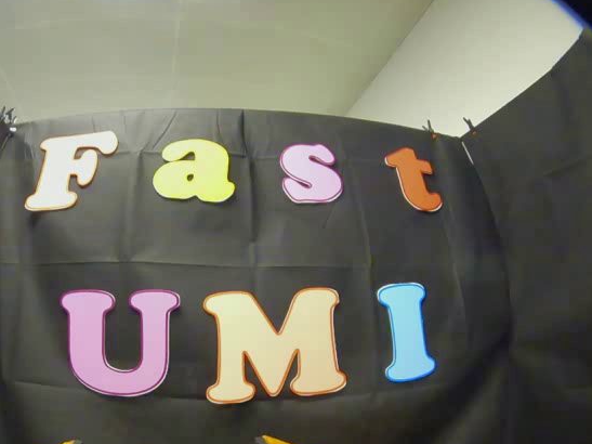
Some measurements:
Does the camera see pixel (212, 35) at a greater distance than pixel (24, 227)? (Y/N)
Y
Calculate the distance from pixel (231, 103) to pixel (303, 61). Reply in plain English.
In the real scene, pixel (231, 103) and pixel (303, 61) are separated by 2 feet, point to point.
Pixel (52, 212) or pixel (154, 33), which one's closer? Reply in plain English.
Between pixel (52, 212) and pixel (154, 33), the nearer to the camera turns out to be pixel (52, 212).
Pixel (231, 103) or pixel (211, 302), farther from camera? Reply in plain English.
Of pixel (231, 103) and pixel (211, 302), the more remote from the camera is pixel (231, 103).
